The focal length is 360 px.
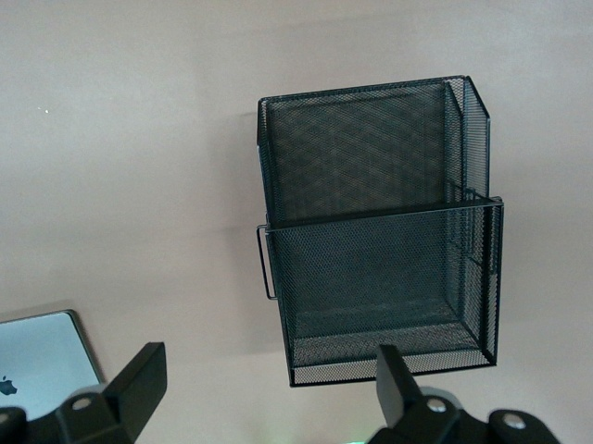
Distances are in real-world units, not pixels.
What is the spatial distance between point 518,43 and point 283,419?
0.678 metres

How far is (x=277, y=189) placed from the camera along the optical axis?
509 millimetres

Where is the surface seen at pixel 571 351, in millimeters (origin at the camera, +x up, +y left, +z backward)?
(-211, -450, -586)

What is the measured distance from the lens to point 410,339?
479 mm

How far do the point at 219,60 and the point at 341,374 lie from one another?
1.405ft

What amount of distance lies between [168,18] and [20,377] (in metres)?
0.615

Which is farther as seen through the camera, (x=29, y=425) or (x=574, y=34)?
(x=574, y=34)

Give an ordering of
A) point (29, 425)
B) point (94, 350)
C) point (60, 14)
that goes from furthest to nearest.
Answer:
1. point (94, 350)
2. point (60, 14)
3. point (29, 425)

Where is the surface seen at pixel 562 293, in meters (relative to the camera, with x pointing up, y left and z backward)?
(-0.110, -0.415, -0.558)

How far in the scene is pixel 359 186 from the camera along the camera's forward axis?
51.0cm

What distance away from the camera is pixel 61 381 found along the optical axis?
0.595 meters

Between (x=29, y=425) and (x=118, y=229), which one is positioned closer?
(x=29, y=425)

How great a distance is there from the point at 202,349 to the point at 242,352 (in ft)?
0.215

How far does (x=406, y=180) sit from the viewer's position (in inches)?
19.98

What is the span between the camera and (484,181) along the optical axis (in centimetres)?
39.0

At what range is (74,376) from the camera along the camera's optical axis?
0.592 metres

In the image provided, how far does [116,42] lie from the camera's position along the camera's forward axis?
46.1 cm
